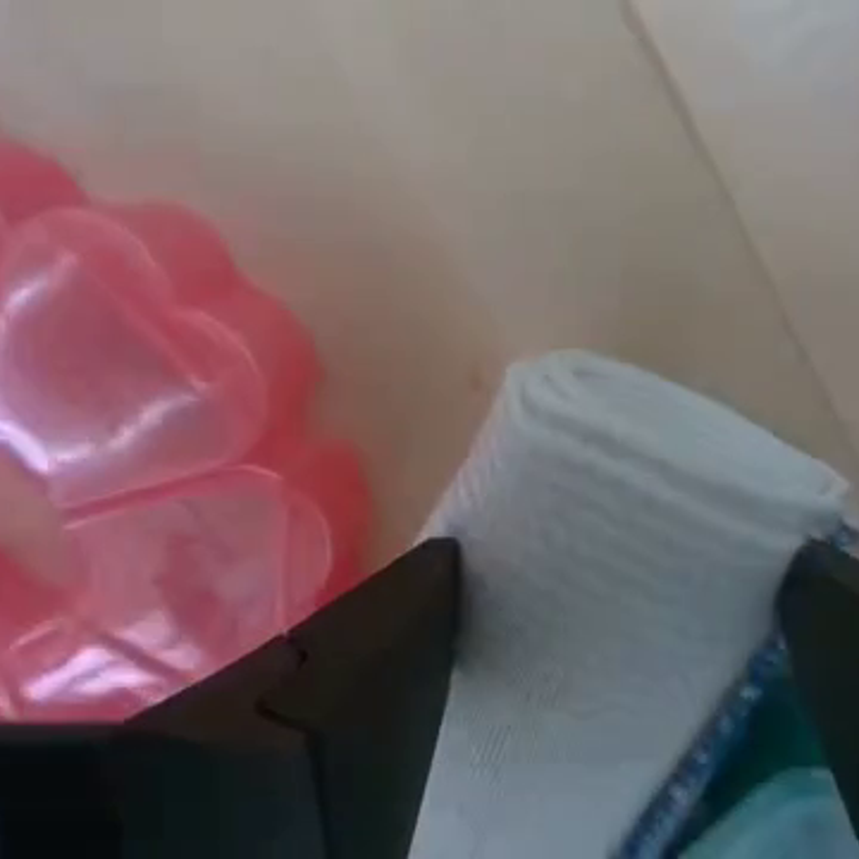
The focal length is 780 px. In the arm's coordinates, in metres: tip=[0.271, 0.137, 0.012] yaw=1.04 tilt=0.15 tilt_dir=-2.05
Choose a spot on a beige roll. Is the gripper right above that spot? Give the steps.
Beige roll: at (614, 561)
Where the gripper would land: (620, 566)
Error right in the image ≈ 0.000 m
Error up in the image ≈ 0.004 m
Image right, in the arm's axes = (cos(yaw), sin(yaw)) = (cos(1.04), sin(1.04)) = (0.506, 0.862)
Image up, in the arm's axes = (-sin(yaw), cos(yaw)) = (-0.862, 0.506)
Move = error right × image right + error up × image up = 0.000 × (0.506, 0.862) + 0.004 × (-0.862, 0.506) = (-0.003, 0.002) m
Goal = tip + move = (0.271, 0.137) + (-0.003, 0.002) = (0.268, 0.139) m
Distance to move = √((-0.003)² + 0.002²) = 0.004 m
Lined up (within 0.02 m)? 0.004 < 0.02, so yes
